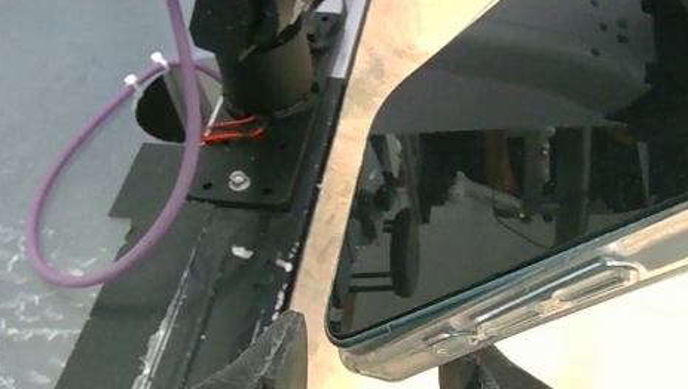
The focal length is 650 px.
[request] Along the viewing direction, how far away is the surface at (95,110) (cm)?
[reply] 49.2 centimetres
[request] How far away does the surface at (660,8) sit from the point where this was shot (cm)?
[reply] 8.9 centimetres
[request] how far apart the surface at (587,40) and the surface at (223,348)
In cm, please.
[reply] 29.5 centimetres
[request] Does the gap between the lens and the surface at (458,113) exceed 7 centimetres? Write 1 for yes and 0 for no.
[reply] 1
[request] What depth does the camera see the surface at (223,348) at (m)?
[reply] 0.354 metres
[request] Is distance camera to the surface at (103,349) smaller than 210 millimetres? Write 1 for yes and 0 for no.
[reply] 0
